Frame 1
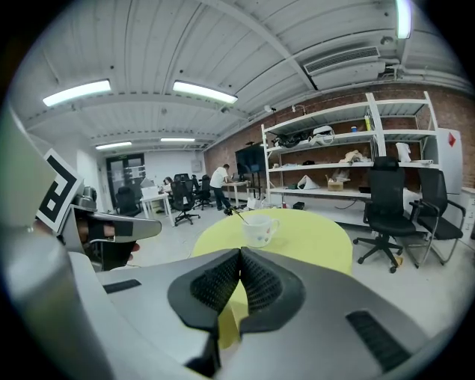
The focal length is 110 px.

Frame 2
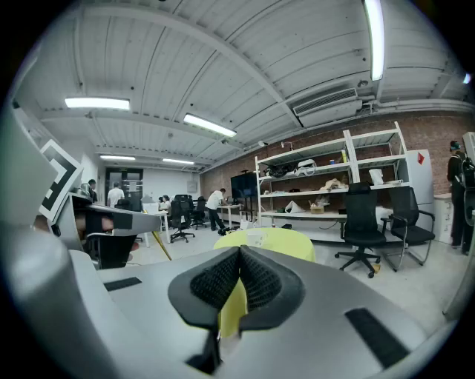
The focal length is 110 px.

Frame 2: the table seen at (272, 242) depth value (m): 0.73
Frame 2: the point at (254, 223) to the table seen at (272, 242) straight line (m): 1.88
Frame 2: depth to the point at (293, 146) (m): 3.01
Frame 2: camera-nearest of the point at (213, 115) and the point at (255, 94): point at (255, 94)
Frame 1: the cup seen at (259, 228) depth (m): 0.37
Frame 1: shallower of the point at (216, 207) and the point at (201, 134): point at (216, 207)
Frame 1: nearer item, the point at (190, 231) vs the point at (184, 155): point at (190, 231)
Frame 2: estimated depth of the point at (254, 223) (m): 2.57
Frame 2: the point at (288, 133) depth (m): 2.93
